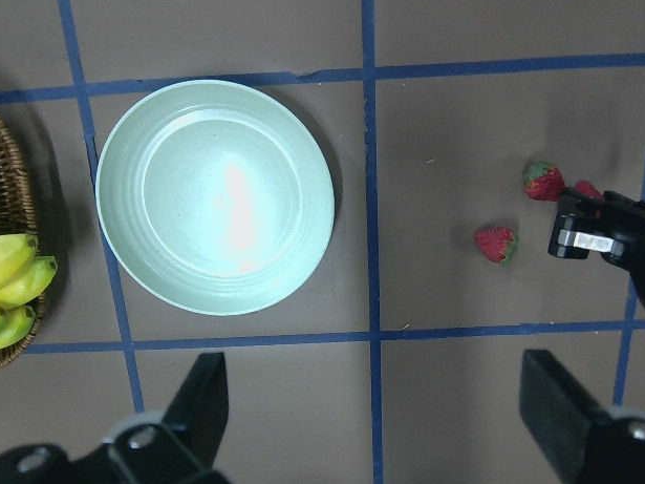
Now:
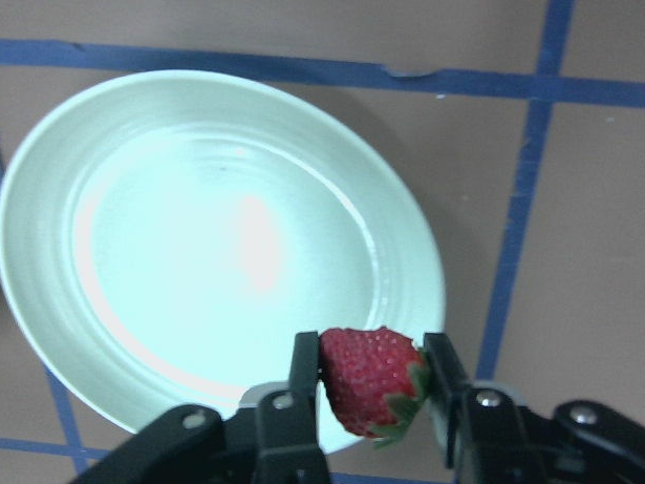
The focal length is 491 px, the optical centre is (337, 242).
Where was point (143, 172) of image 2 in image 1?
[174, 141]
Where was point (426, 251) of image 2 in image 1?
[324, 160]
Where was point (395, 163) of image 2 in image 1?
[304, 121]
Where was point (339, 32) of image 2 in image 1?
[266, 59]
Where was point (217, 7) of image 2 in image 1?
[206, 54]
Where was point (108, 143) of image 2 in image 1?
[156, 125]
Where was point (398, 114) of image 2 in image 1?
[301, 95]
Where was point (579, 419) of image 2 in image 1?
on the gripper
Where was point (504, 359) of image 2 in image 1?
[387, 232]
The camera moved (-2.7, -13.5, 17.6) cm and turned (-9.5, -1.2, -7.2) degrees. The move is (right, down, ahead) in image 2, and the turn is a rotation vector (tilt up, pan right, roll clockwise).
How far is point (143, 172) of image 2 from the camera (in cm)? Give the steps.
Match in image 1: (174, 141)
Lens distortion: small
Corrected for the turn = (174, 141) rotated by (9.5, 1.2, 7.2) degrees = (197, 33)
Shift in y = 33 - 172 = -139 px
Pixels from centre = 33 - 242 = -209 px
Depth = (focal length * move down - pixels from centre * move ahead) / shift = (491 * (-13.5) - (-209) * 17.6) / (-139) = (-6628.5 - (-3678.4)) / (-139) = -2950.1 / (-139) = 21.2 cm
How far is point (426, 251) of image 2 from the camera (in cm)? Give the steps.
Match in image 1: (324, 160)
Lens distortion: small
Corrected for the turn = (324, 160) rotated by (9.5, 1.2, 7.2) degrees = (350, 73)
Shift in y = 73 - 251 = -178 px
Pixels from centre = 73 - 242 = -169 px
Depth = (focal length * move down - pixels from centre * move ahead) / shift = (491 * (-13.5) - (-169) * 17.6) / (-178) = (-6628.5 - (-2974.4)) / (-178) = -3654.1 / (-178) = 20.5 cm
